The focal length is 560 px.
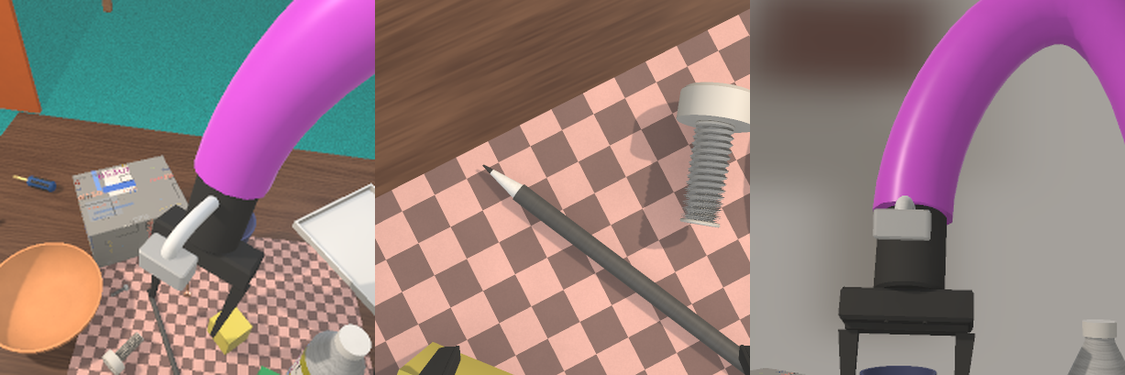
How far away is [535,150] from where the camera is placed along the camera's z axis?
232mm

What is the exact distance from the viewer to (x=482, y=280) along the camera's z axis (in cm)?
23.1

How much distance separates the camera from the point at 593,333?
228 mm

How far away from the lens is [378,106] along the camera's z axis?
239 mm

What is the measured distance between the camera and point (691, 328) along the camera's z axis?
218 millimetres

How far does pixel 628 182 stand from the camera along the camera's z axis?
0.230m

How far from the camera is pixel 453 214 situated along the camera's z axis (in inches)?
9.16

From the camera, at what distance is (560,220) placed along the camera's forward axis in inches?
8.77

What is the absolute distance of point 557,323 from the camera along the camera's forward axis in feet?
0.749
